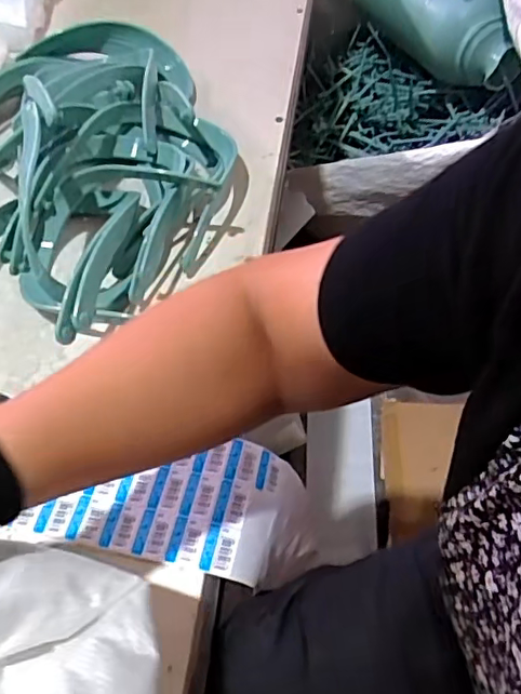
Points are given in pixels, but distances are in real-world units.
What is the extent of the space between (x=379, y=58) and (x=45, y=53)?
0.63m

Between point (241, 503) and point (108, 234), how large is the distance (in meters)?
0.27

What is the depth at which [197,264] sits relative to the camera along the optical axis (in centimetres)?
61.3

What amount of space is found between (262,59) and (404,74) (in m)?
0.30

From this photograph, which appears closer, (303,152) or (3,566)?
(3,566)

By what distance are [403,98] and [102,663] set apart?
3.222 ft

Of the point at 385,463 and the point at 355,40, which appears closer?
the point at 385,463

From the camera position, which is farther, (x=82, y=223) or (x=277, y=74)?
(x=277, y=74)

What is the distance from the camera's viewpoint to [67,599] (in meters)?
0.34

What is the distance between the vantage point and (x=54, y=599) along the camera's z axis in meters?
0.34

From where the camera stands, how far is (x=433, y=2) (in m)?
0.90

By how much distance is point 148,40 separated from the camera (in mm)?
761

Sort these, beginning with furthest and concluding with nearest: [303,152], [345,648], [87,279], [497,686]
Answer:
[303,152]
[87,279]
[345,648]
[497,686]

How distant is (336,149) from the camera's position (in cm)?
109.9

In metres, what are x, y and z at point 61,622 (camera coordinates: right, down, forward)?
(-0.108, 0.150, 0.339)

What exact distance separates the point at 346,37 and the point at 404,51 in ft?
0.41

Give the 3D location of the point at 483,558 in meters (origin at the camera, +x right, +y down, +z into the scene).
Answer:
(0.111, 0.105, 0.297)

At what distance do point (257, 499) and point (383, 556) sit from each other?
110mm

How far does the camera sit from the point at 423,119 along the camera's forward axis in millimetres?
1036

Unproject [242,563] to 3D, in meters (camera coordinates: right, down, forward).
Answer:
(-0.013, 0.166, 0.468)

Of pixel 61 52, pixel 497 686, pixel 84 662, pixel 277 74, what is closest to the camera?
pixel 497 686

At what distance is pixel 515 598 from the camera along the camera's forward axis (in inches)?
10.35

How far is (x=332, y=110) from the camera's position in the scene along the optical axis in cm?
109.2
